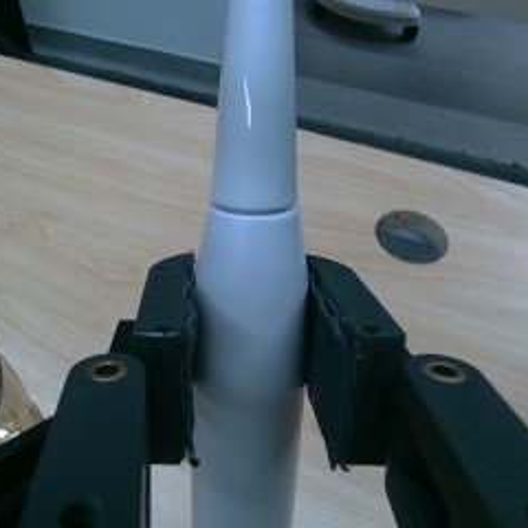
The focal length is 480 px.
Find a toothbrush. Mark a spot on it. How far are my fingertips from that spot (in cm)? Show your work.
Where the fingertips would meet: pixel (243, 291), depth ≈ 11.2 cm
Toothbrush: pixel (247, 265), depth ≈ 8.5 cm
Ahead = object depth − fingertip depth = 8.5 − 11.2 = -2.7 cm
Right of the fingertips ≈ -0.1 cm
Down from the fingertips ≈ -0.6 cm
Straight-line distance = √(ahead² + right² + down²) = √((-2.7)² + (-0.1)² + (-0.6)²) = 2.8 cm
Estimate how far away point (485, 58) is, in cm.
150.3
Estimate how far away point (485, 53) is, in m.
1.521
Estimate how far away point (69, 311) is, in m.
0.296
